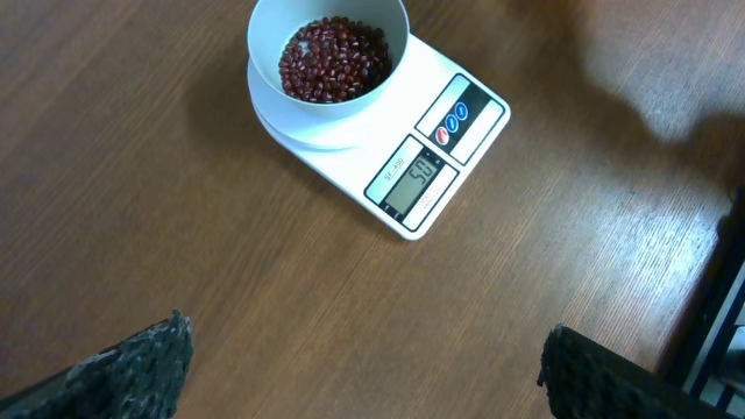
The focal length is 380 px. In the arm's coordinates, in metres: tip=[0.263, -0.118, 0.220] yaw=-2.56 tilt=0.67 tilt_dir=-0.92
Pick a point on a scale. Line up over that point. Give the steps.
Scale: pixel (397, 153)
Spot straight below the gripper: (385, 308)
Gap right in the image: about 0.011 m
Gap up in the image: about 0.131 m
Image right, in the arm's axes = (cos(yaw), sin(yaw)) = (cos(-2.56), sin(-2.56)) = (-0.836, -0.549)
Image up, in the arm's axes = (-sin(yaw), cos(yaw)) = (0.549, -0.836)
Move = gap right * image right + gap up * image up = 0.011 * (-0.836, -0.549) + 0.131 * (0.549, -0.836) = (0.063, -0.116) m
New position = tip + move = (0.263, -0.118) + (0.063, -0.116) = (0.326, -0.234) m
Length of the move = sqrt(0.063^2 + (-0.116)^2) = 0.132 m
Already lined up (within 0.02 m)? 0.132 >= 0.02, so no
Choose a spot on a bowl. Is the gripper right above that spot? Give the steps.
Bowl: pixel (281, 16)
Spot straight below the gripper: (385, 308)
Gap right in the image: about -0.083 m
Gap up in the image: about 0.232 m
Image right, in the arm's axes = (cos(yaw), sin(yaw)) = (cos(-2.56), sin(-2.56)) = (-0.836, -0.549)
Image up, in the arm's axes = (-sin(yaw), cos(yaw)) = (0.549, -0.836)
Move = gap right * image right + gap up * image up = -0.083 * (-0.836, -0.549) + 0.232 * (0.549, -0.836) = (0.197, -0.148) m
New position = tip + move = (0.263, -0.118) + (0.197, -0.148) = (0.460, -0.266) m
Length of the move = sqrt(0.197^2 + (-0.148)^2) = 0.246 m
Lined up (within 0.02 m)? 0.246 >= 0.02, so no
